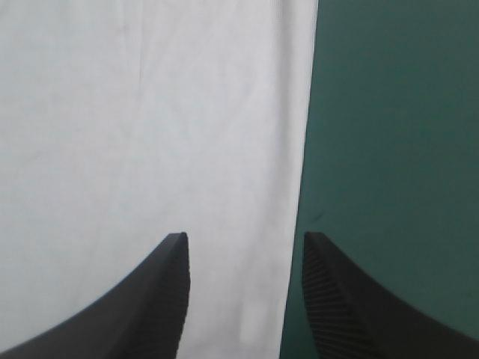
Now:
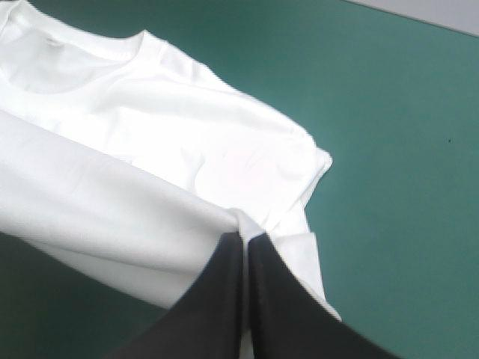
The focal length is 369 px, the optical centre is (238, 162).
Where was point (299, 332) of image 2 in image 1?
on the gripper
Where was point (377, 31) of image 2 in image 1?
out of view
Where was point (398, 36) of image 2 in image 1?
out of view
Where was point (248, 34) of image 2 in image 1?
out of view
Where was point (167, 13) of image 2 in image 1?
out of view
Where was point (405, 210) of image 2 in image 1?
out of view
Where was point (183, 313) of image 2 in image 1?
on the gripper
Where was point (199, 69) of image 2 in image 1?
out of view
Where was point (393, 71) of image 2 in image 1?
out of view
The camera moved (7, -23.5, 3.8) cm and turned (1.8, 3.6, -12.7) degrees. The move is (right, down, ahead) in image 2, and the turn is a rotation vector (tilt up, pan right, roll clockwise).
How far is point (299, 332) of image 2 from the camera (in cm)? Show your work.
In image 1: it moves with the camera, so can't triangulate
Depth by eye ~ 6.7 cm
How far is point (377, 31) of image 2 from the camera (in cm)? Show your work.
In image 1: out of view, so can't triangulate
Depth by eye ~ 40.4 cm
